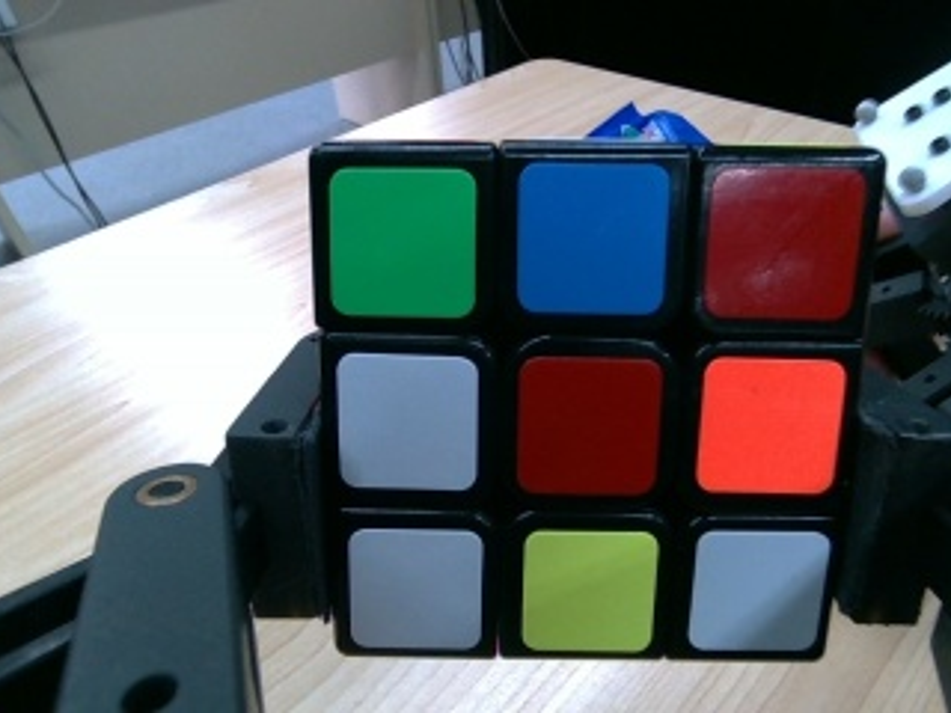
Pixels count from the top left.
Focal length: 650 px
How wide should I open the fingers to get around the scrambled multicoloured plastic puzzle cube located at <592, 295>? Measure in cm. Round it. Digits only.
6
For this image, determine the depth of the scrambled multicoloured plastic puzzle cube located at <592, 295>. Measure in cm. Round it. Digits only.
8
